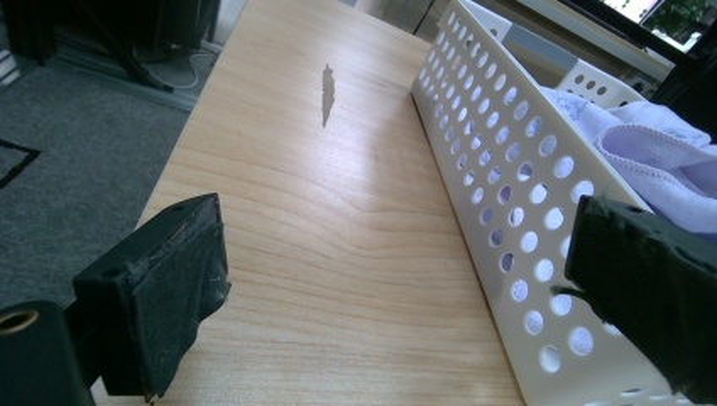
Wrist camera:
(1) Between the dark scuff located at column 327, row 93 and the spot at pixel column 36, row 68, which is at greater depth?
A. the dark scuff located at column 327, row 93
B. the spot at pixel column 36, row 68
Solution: B
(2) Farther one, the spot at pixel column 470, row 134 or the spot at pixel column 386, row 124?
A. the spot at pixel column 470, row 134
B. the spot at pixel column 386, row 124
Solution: B
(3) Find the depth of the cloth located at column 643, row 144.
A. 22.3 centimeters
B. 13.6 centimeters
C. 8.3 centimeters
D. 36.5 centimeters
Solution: A
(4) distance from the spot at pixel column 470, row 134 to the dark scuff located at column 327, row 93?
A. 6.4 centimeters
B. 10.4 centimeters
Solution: B
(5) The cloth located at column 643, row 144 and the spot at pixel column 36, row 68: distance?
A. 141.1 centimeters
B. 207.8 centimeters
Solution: A
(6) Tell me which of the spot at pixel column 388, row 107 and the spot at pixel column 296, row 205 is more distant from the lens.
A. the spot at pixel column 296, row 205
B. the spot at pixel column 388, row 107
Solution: B
